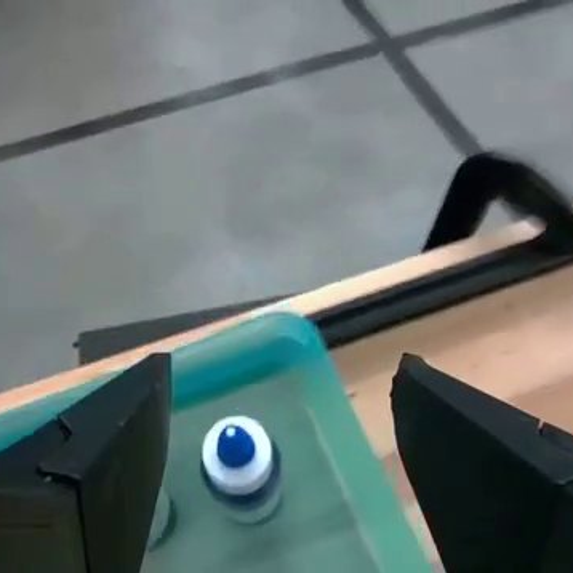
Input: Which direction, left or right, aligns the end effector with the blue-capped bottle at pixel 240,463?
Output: left
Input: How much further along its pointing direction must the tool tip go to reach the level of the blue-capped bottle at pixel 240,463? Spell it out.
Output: seven centimetres
